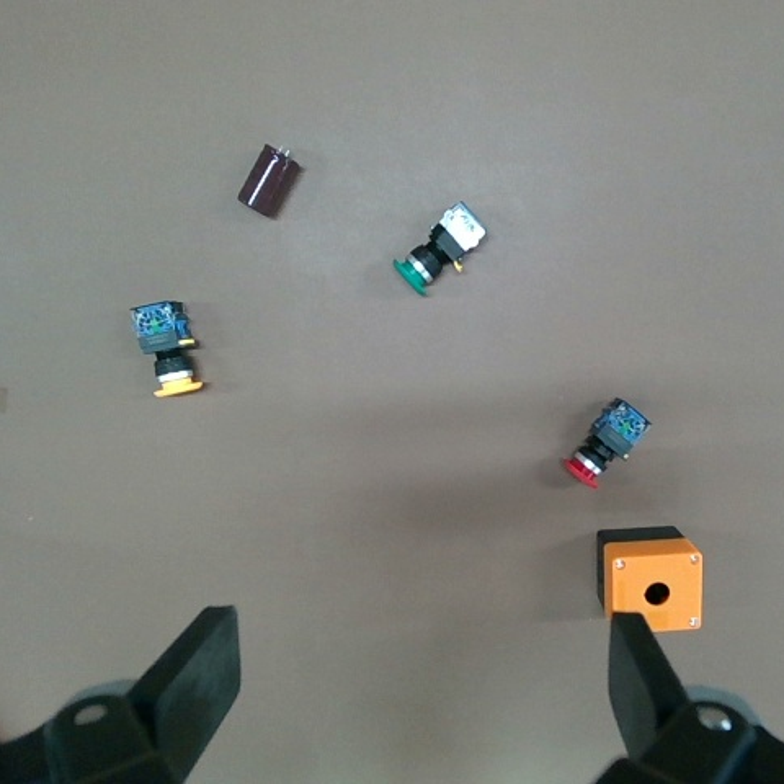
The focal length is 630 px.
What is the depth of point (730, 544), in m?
0.59
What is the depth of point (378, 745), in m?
0.62
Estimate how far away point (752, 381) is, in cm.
56.8
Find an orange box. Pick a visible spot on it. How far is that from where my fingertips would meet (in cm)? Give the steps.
Where the fingertips would meet: pixel (429, 624), depth ~ 16.4 cm
Orange box: pixel (650, 567), depth ~ 53.3 cm
Ahead = object depth - fingertip depth = 53.3 - 16.4 = 36.9 cm
Right of the fingertips ~ 16.3 cm
Down from the fingertips ~ 8.6 cm
Total distance = sqrt(ahead**2 + right**2 + down**2) = sqrt(36.9**2 + 16.3**2 + 8.6**2) = 41.2 cm
